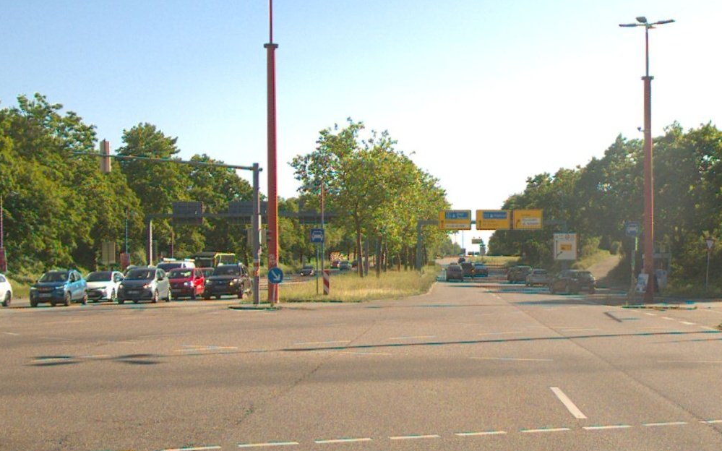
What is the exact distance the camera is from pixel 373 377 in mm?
16389

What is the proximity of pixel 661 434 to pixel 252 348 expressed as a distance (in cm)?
1214

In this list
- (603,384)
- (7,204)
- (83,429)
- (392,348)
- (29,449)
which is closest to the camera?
(29,449)

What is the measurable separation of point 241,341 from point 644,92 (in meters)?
35.0

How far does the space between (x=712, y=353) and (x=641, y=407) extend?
848cm

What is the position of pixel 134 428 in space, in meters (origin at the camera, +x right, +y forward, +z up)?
(-2.24, 11.70, -1.92)

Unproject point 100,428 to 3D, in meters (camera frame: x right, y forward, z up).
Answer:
(-2.54, 11.61, -1.90)

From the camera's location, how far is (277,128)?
48.5 meters

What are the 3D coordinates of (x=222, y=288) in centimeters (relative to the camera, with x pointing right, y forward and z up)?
(-636, 5472, -277)

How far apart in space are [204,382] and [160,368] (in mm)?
2367

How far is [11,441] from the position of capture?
10821mm

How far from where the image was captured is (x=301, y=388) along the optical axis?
15015mm

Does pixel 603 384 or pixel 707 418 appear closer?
pixel 707 418

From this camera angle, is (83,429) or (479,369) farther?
(479,369)

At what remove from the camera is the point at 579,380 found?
52.4ft

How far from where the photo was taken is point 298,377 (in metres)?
16.5

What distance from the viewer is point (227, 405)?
13.2 metres

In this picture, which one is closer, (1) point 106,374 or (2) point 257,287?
(1) point 106,374

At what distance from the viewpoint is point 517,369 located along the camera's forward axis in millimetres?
17627

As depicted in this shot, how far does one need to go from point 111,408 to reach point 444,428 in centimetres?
385

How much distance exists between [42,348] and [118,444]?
12705mm

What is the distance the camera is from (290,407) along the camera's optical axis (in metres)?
13.0

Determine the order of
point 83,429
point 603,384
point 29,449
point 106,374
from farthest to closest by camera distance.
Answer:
1. point 106,374
2. point 603,384
3. point 83,429
4. point 29,449
